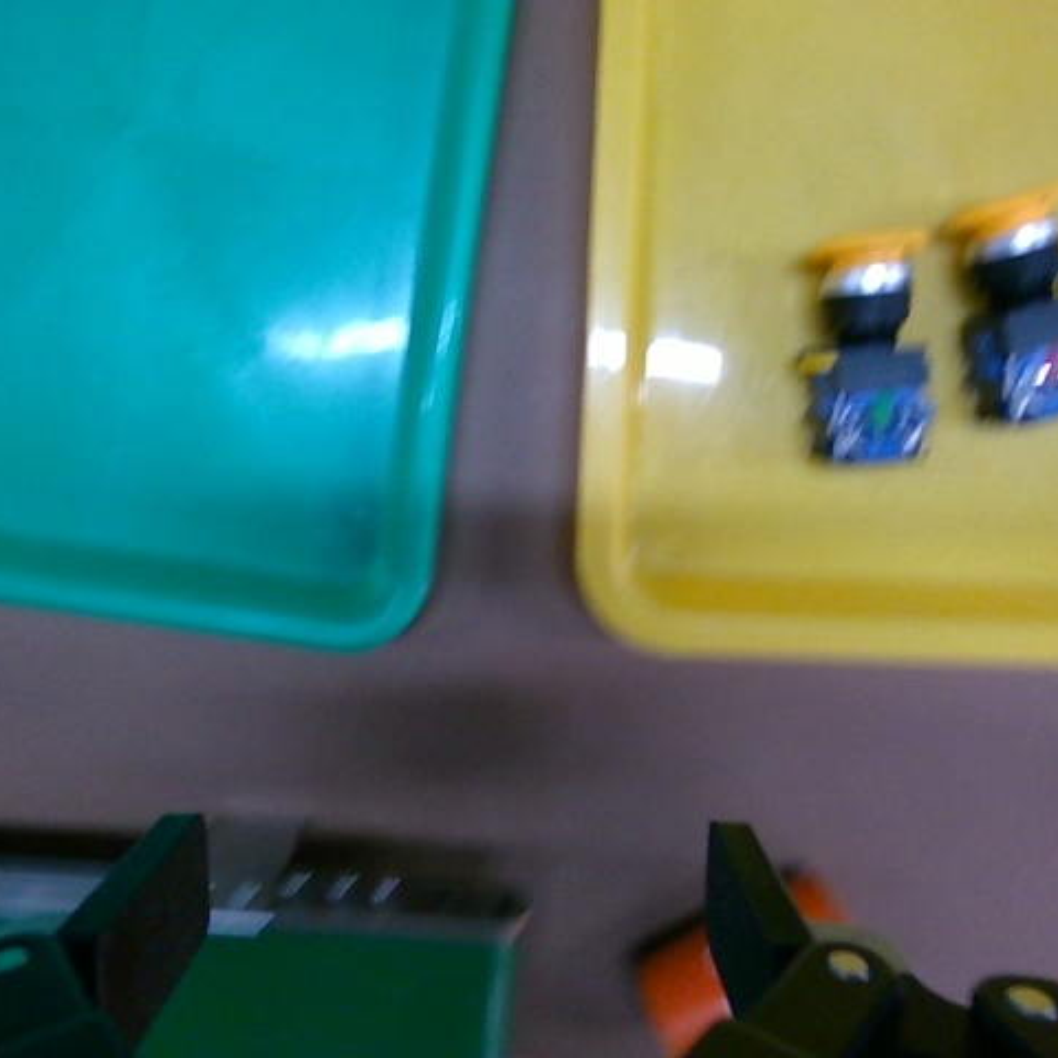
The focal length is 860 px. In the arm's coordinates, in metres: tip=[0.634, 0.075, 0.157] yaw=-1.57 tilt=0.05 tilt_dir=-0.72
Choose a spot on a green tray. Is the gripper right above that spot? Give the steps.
Green tray: pixel (146, 247)
Where the gripper would land: (474, 655)
Gap right in the picture ≈ -0.115 m
Gap up in the picture ≈ 0.152 m
Picture right, in the arm's axes = (cos(yaw), sin(yaw)) = (cos(-1.57), sin(-1.57)) = (0.001, -1.000)
Picture up, in the arm's axes = (-sin(yaw), cos(yaw)) = (1.000, 0.001)
Move = gap right * picture right + gap up * picture up = -0.115 * (0.001, -1.000) + 0.152 * (1.000, 0.001) = (0.152, 0.115) m
Target = tip + move = (0.634, 0.075) + (0.152, 0.115) = (0.786, 0.190) m
Length of the move = sqrt(0.152^2 + 0.115^2) = 0.191 m
Lined up (within 0.02 m)? 0.191 >= 0.02, so no
